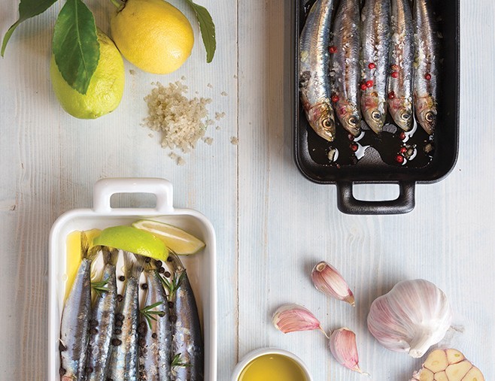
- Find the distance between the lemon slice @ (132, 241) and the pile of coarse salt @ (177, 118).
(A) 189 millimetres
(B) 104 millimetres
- B
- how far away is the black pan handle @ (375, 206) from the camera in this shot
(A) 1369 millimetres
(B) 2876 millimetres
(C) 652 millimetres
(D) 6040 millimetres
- C
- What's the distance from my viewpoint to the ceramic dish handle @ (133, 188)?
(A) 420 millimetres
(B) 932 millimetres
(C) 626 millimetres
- C
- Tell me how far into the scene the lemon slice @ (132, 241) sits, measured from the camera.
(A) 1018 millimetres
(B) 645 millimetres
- B
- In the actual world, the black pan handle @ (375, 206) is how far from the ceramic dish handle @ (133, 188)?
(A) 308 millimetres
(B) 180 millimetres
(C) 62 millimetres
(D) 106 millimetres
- B
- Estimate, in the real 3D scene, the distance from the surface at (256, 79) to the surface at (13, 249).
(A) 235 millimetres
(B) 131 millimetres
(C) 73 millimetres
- A
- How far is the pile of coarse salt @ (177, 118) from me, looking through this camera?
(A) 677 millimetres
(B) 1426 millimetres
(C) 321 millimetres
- A
